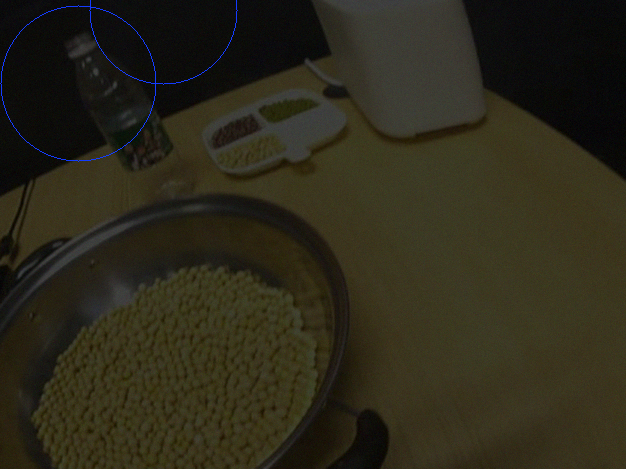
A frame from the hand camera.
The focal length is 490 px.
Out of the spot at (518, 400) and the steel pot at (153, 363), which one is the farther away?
the steel pot at (153, 363)
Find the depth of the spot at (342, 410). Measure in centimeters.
about 25.7 centimeters
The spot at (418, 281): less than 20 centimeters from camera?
no
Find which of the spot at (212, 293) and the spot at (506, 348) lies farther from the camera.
the spot at (212, 293)
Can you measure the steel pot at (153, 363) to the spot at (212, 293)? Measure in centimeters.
about 6.7 centimeters
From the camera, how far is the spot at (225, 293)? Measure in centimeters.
about 32.2 centimeters
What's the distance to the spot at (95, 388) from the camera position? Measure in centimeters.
about 28.0 centimeters
